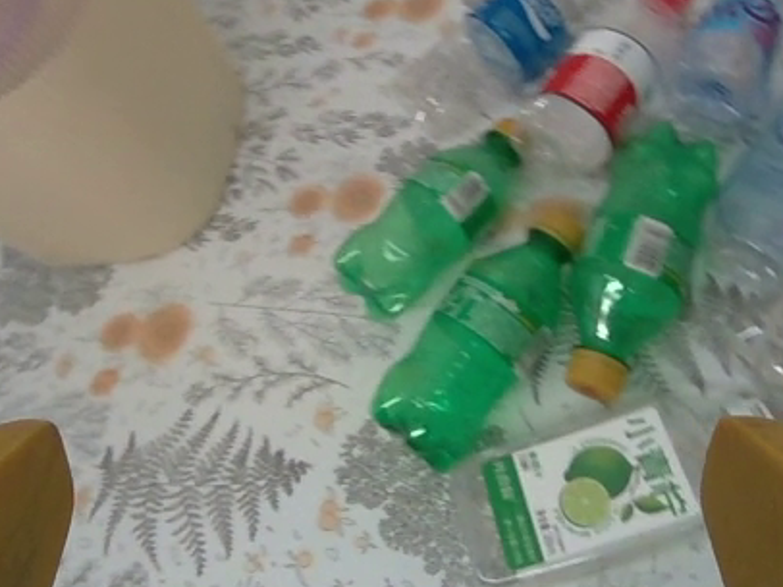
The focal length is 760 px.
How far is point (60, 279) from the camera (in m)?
0.629
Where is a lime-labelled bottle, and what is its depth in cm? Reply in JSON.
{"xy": [454, 197], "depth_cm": 46.4}
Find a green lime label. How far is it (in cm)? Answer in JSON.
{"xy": [471, 304], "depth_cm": 41.4}
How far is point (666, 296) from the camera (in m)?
0.395
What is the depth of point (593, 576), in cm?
37.7
